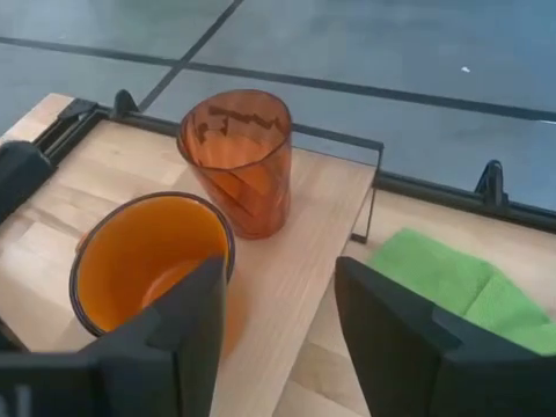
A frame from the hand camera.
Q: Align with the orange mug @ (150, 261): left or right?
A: left
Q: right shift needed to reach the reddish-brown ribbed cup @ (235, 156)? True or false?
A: False.
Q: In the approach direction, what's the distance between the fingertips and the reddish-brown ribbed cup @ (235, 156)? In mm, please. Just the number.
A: 249
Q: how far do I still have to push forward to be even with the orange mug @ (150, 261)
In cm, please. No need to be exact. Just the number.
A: 18
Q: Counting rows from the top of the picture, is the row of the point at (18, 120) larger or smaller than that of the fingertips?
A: Smaller.
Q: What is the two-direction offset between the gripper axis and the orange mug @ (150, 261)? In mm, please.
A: left 97, down 96
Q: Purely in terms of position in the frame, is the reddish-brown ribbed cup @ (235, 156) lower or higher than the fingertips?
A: Higher.
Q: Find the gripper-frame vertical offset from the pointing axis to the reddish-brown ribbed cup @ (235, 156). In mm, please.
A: down 22
